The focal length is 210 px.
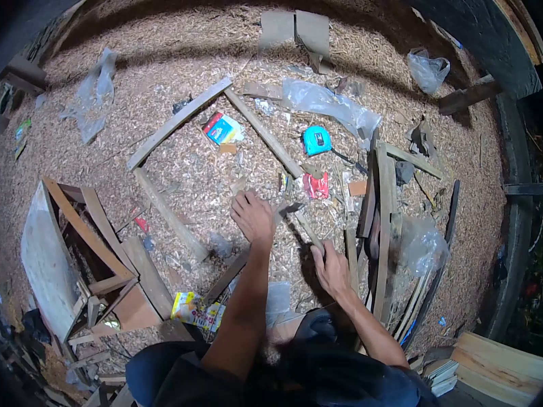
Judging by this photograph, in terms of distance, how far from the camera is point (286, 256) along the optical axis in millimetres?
547

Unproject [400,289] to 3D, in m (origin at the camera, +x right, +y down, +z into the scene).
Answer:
(0.446, 0.299, 0.580)

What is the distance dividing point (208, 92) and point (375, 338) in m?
0.682

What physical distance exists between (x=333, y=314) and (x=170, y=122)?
703 mm

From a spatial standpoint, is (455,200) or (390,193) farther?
(455,200)

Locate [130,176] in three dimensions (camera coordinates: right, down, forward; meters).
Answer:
(-0.375, -0.071, 0.461)

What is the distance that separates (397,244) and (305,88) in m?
0.522

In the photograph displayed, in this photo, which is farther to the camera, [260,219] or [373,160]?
[373,160]

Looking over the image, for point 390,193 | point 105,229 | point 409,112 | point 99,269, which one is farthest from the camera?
point 409,112

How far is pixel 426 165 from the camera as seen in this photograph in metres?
0.587

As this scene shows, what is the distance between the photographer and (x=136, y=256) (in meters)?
0.464

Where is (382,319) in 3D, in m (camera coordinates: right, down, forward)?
(0.340, 0.360, 0.507)

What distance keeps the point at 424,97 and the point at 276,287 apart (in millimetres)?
870

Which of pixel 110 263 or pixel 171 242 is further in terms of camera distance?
pixel 171 242

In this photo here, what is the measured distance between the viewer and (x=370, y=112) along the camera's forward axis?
57.6 cm

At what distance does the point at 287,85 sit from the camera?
542 millimetres

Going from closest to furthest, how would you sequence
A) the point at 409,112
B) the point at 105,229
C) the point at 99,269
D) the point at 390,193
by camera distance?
the point at 99,269
the point at 105,229
the point at 390,193
the point at 409,112

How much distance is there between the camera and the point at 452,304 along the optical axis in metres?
0.646

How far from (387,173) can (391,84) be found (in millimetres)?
366

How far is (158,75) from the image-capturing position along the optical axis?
0.483m

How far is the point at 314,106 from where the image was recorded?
0.542 metres

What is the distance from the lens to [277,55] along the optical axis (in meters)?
0.505

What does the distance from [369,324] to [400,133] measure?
606 millimetres
